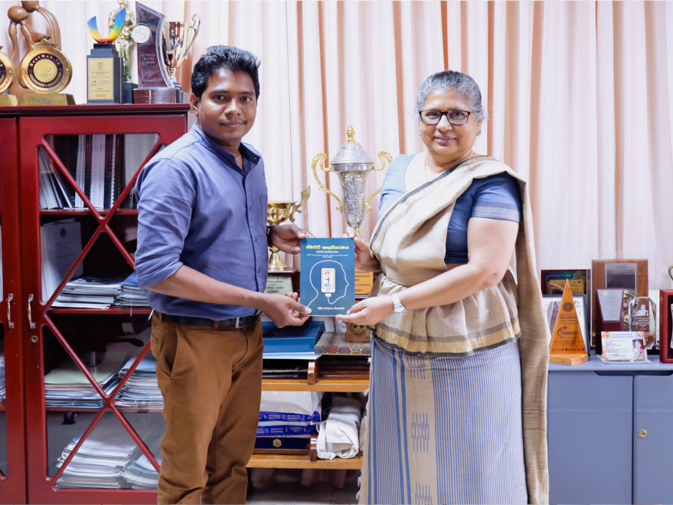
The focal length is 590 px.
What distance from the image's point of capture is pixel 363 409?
244 cm

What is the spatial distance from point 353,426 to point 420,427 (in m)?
0.72

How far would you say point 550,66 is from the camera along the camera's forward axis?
2.49 metres

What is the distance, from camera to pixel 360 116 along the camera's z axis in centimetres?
252

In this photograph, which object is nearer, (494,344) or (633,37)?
(494,344)

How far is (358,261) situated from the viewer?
5.96 ft

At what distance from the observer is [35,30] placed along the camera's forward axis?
2547mm

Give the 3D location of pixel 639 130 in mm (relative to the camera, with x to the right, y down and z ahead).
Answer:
(1264, -510, 2484)

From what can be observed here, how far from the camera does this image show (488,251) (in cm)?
149

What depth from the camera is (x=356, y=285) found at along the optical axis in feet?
7.86

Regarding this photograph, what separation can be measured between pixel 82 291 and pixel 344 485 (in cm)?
131

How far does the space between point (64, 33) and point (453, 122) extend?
1907 millimetres

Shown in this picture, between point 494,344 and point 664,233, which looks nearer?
point 494,344

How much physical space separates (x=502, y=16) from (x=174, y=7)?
4.55 feet

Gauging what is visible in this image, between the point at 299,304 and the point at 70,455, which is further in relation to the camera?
the point at 70,455

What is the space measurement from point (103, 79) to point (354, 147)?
97 cm

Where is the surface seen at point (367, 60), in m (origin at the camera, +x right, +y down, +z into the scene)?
(0.13, -0.82, 2.53)

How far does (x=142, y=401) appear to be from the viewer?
2268mm

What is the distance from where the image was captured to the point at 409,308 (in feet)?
5.04

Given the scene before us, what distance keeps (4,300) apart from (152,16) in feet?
3.93

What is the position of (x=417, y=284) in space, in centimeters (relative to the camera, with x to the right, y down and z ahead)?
(22, 9, 158)
